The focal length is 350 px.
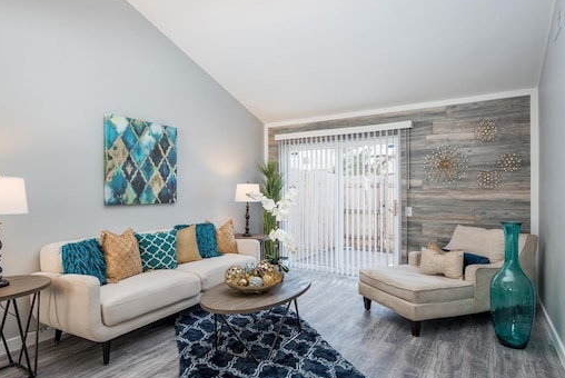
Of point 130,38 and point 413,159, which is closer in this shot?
point 130,38

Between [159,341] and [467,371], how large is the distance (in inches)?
93.8

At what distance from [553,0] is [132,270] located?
14.0 ft

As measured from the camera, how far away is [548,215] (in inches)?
131

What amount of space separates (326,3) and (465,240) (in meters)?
2.85

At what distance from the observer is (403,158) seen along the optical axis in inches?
191

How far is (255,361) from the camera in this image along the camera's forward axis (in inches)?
102

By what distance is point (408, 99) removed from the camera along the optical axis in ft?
15.5

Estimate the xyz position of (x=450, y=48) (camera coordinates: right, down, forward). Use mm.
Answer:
(1707, -1432, 3730)

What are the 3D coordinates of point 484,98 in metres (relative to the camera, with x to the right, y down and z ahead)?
(2.40, -1.08, 4.38)

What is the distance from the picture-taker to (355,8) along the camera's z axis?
341cm

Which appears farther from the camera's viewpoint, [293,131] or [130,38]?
[293,131]

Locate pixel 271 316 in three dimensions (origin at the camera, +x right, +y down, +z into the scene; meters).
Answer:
(-0.11, 1.28, 3.53)

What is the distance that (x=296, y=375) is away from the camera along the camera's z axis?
7.84 ft

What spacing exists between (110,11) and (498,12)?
3.67 meters

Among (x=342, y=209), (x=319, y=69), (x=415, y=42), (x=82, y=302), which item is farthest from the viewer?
(x=342, y=209)

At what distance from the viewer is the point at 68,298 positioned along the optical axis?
2.58 meters

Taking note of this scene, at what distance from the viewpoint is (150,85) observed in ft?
13.2

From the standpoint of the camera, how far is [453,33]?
3.53 m

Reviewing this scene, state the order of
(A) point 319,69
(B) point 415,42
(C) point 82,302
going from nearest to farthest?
(C) point 82,302
(B) point 415,42
(A) point 319,69

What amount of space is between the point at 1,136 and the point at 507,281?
13.8 ft

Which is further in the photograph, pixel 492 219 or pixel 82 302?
pixel 492 219

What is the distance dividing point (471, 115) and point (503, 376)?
305cm
